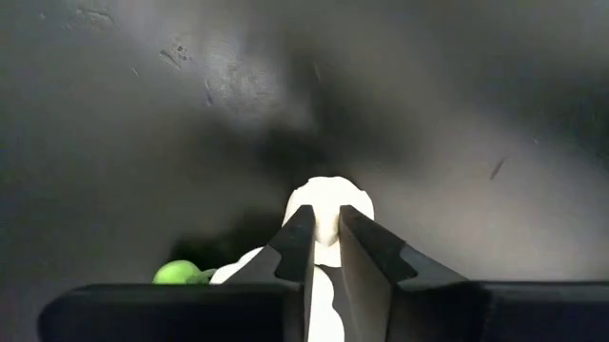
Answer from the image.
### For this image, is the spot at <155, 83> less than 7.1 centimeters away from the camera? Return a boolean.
False

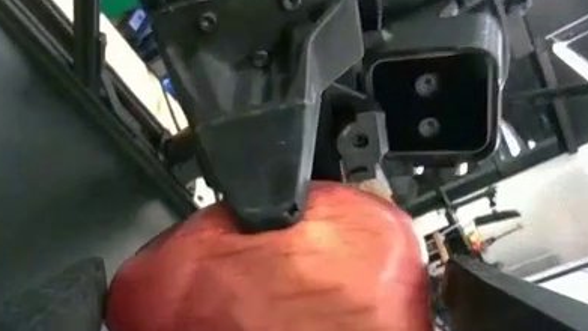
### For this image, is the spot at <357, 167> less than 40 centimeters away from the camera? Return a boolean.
True

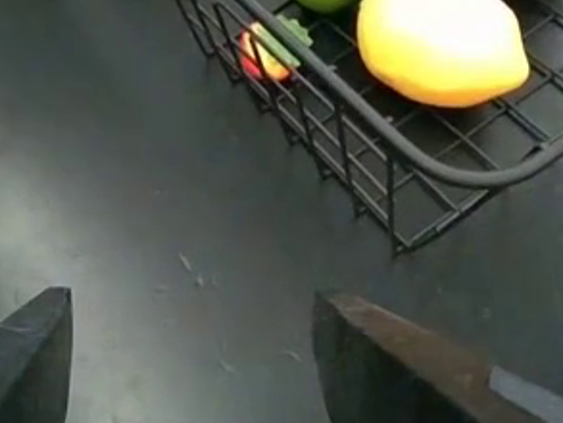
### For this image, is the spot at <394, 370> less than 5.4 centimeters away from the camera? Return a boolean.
False

